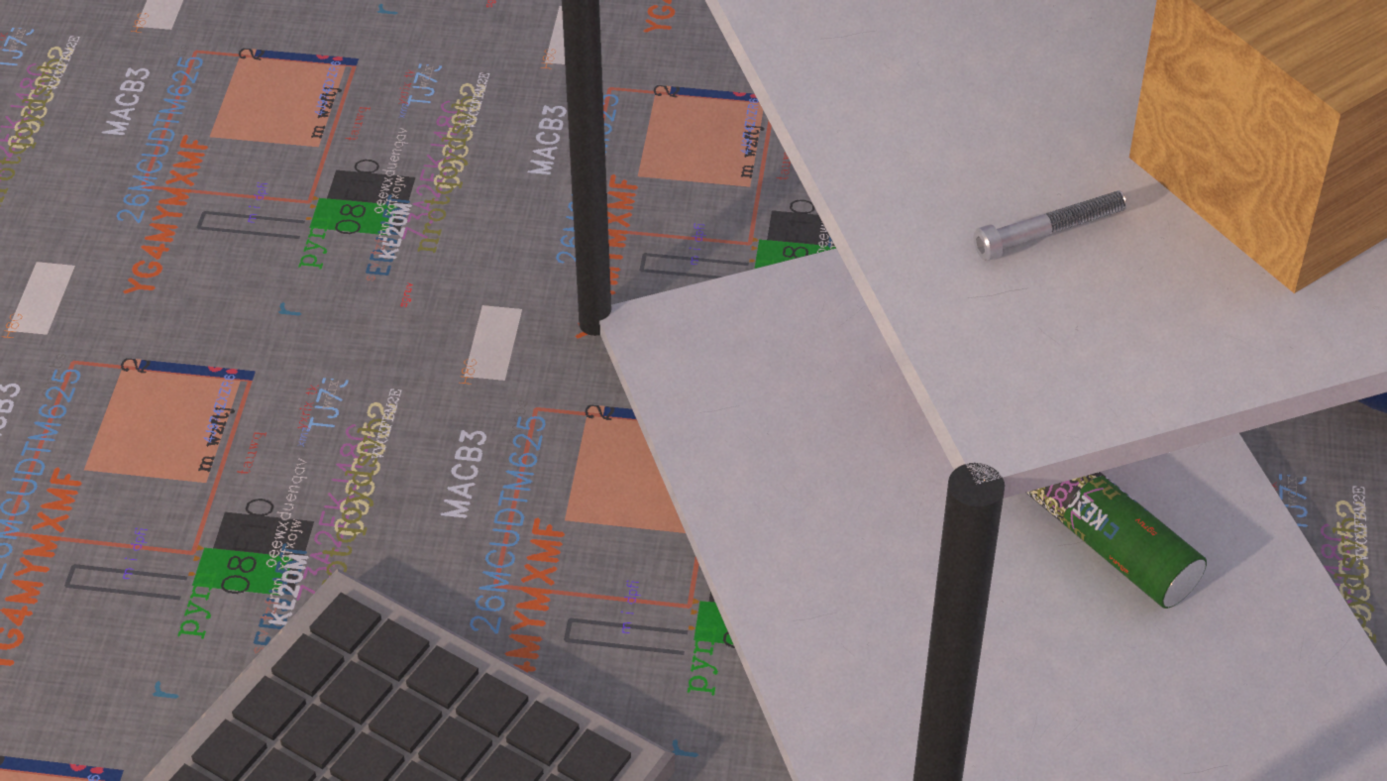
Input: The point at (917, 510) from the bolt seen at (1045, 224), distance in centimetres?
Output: 27.5
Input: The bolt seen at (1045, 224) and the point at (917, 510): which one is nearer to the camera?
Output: bolt seen at (1045, 224)
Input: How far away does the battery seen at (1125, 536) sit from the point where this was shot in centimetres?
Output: 80.3
